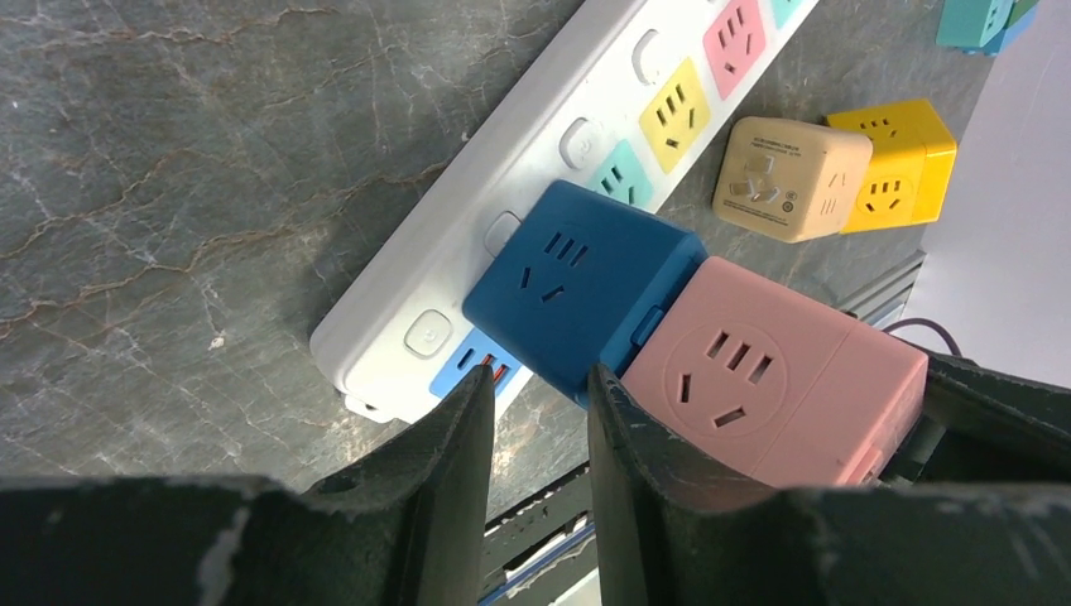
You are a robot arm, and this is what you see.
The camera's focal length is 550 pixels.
> If you're looking at the blue cube socket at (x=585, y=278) in the image and want to look at the pink adapter next, which way do you shift your gaze, left or right?
(1) right
(2) left
(1)
> With left and right reversed by mistake, which of the white power strip or the beige cube at (x=793, y=167) would be picked as 'the one on the left'?
(1) the beige cube
(2) the white power strip
(1)
> With y measured downward from the top of the image, whose center has the lower y number, the pink adapter or the white power strip?
(1) the pink adapter
(2) the white power strip
(2)
> Suppose a radar at the camera lens pinged once. Would the echo off the beige cube at (x=793, y=167) arrive before the echo off the white power strip?
(1) yes
(2) no
(2)
> If the column index for the blue cube socket were accidentally copied from the yellow cube at (x=908, y=173), would it be too large or too small, with columns numbered left to right?
(1) too small
(2) too large
(2)
> To swap the beige cube at (x=793, y=167) and the white power strip, which way should someone at the camera slide the white power strip, right or left?
(1) right
(2) left
(1)
